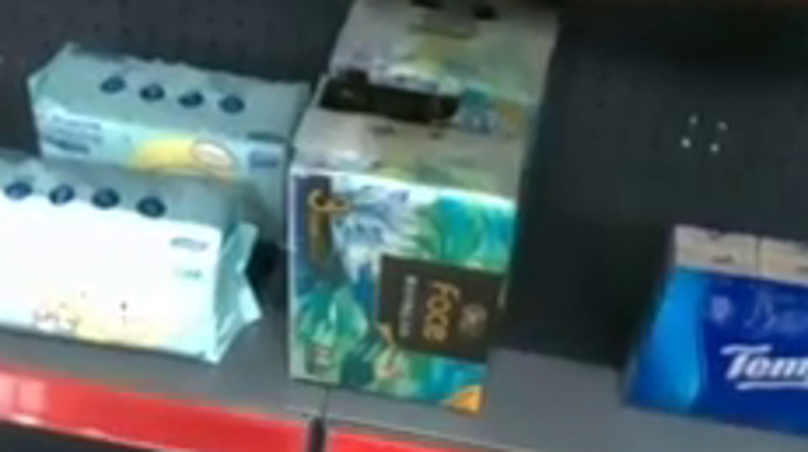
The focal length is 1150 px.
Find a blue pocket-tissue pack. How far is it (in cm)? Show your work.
Pixel: (96, 254)
Edge pixels: (76, 339), (103, 166)
Apparent span = sqrt((103 - 76)**2 + (339 - 166)**2) = 175 px
True span ~ 11.5 cm
Depth = focal length * true span / apparent span = 1150 * 11.5 / 175 = 75.6 cm
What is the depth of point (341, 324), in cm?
71.8
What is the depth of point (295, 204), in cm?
65.5
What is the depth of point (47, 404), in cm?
76.9
